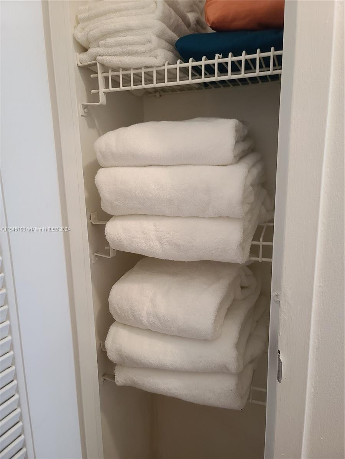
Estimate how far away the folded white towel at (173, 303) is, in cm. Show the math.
Opposite edges: (118, 280), (249, 294)
True span ≈ 33.5 cm
Span in pixels = √((249 - 118)² + (294 - 280)²) = 132 px
Focal length ≈ 330 px
Distance = focal length × true span / span in pixels = 330 × 33.5 / 132 = 83.8 cm
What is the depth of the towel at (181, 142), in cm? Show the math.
Opposite edges: (94, 145), (250, 142)
True span ≈ 36.0 cm
Span in pixels = √((250 - 94)² + (145 - 142)²) = 156 px
Distance = focal length × true span / span in pixels = 330 × 36.0 / 156 = 76.2 cm
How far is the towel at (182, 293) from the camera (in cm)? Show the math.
Opposite edges: (114, 283), (243, 298)
True span ≈ 32.8 cm
Span in pixels = √((243 - 114)² + (298 - 283)²) = 130 px
Distance = focal length × true span / span in pixels = 330 × 32.8 / 130 = 83.3 cm
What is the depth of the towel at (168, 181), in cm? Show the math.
Opposite edges: (100, 199), (261, 182)
True span ≈ 38.4 cm
Span in pixels = √((261 - 100)² + (199 - 182)²) = 162 px
Distance = focal length × true span / span in pixels = 330 × 38.4 / 162 = 78.2 cm
